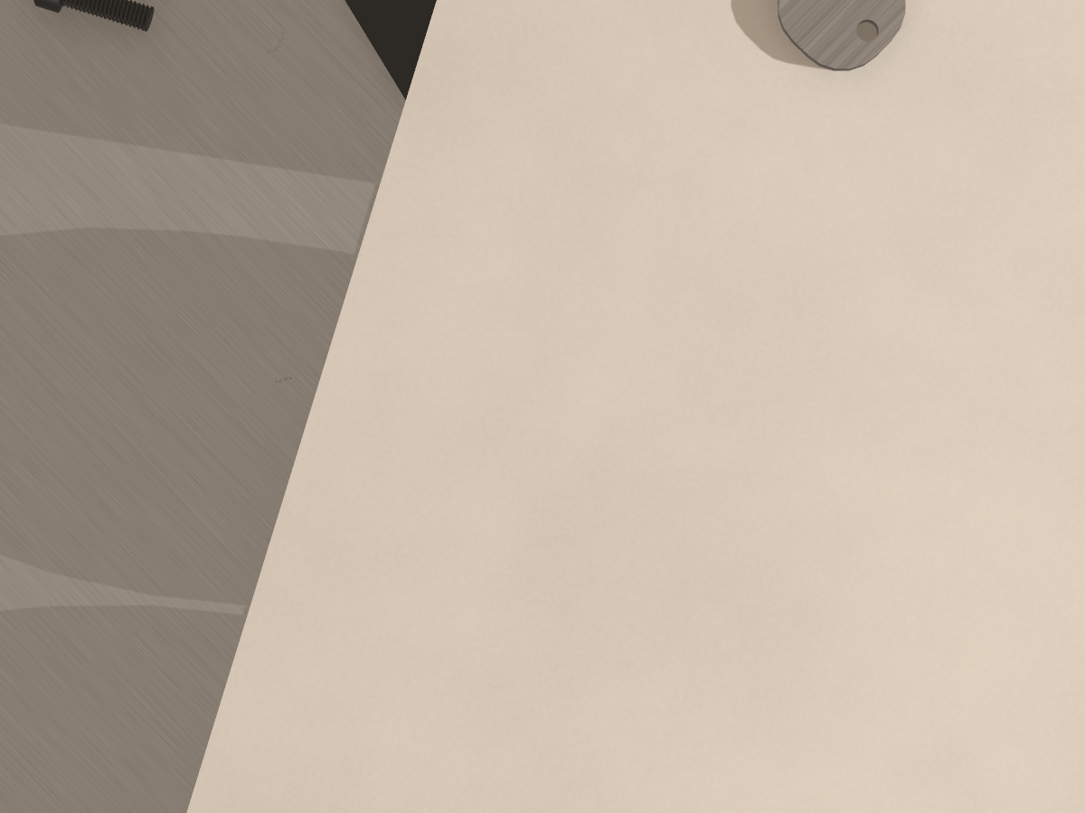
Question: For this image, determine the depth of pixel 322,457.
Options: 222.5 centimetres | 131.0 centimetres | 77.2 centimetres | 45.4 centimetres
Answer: 77.2 centimetres

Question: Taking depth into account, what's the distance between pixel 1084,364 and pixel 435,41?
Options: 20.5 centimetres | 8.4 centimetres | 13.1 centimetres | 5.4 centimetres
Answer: 13.1 centimetres

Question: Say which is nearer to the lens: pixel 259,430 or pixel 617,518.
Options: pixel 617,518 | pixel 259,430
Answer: pixel 617,518

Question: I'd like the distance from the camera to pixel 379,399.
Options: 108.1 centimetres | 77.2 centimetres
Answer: 77.2 centimetres

